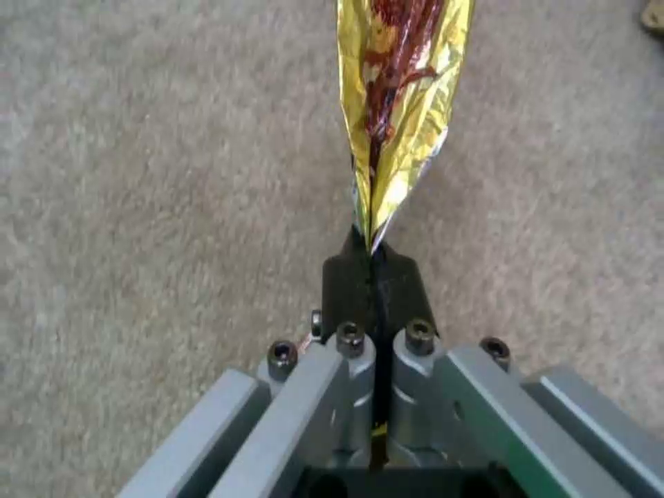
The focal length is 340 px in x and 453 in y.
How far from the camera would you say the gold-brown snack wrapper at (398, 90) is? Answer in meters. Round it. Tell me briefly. Roughly 0.11 metres from the viewpoint.
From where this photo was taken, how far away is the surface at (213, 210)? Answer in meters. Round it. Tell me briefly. The depth is 0.15 metres.
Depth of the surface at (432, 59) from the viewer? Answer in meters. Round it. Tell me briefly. Roughly 0.11 metres from the viewpoint.
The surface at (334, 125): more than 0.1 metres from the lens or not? yes
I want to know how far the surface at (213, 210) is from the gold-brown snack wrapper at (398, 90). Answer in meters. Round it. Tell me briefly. About 0.09 metres apart.
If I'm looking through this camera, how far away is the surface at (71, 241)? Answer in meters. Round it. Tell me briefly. Approximately 0.14 metres.
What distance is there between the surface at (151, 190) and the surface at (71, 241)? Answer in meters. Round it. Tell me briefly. 0.03 metres
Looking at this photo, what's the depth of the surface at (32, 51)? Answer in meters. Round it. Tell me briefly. Looks like 0.16 metres.
